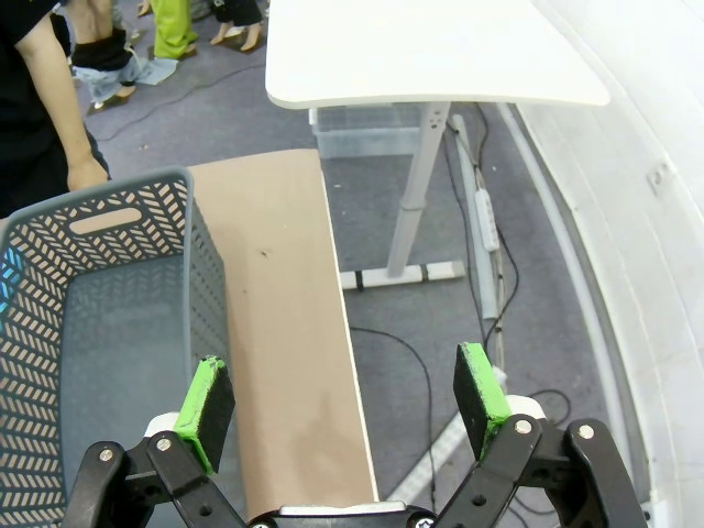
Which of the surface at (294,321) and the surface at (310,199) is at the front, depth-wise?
The surface at (294,321).
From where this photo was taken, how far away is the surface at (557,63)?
Approximately 59.8 cm.
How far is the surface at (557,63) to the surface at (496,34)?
Approximately 12.8 cm.
